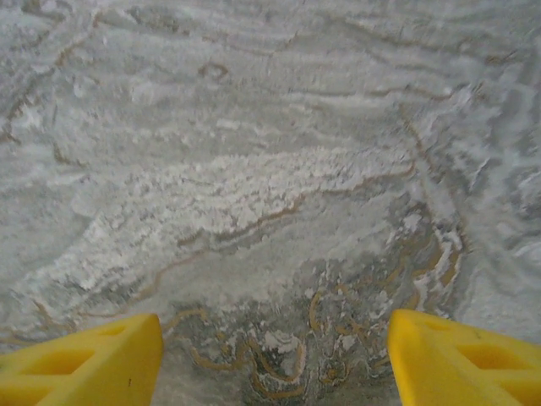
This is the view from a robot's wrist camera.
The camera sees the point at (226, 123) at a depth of 15 cm.
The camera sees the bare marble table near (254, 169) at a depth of 14 cm.
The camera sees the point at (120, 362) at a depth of 7 cm.
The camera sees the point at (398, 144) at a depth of 16 cm.
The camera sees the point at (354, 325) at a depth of 12 cm.
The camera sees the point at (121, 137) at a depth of 15 cm.
